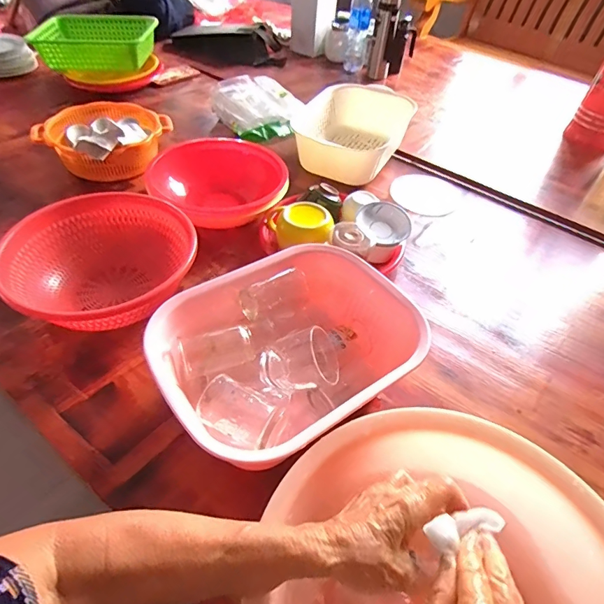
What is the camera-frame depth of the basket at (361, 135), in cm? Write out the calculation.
Opposite edges: (291, 123), (409, 123)
True size across the line of sight ≈ 27.3 cm
Size in pixels = 409 − 291 = 118 px
Focal length ≈ 420 px
Depth = focal length × true size / size in pixels = 420 × 27.3 / 118 = 97.2 cm
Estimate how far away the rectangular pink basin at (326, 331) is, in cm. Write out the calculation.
Opposite edges: (177, 420), (385, 276)
True size across the line of sight ≈ 31.7 cm
Size in pixels = √((385 − 177)² + (420 − 276)²) = 253 px
Depth = focal length × true size / size in pixels = 420 × 31.7 / 253 = 52.6 cm
